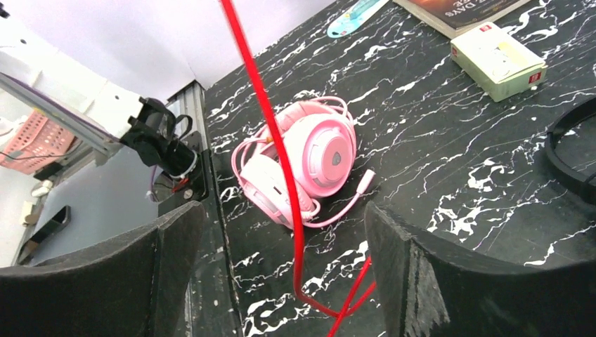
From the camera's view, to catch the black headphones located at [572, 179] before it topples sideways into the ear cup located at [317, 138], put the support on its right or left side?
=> Left.
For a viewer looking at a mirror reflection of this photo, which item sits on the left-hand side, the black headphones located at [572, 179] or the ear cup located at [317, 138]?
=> The black headphones.
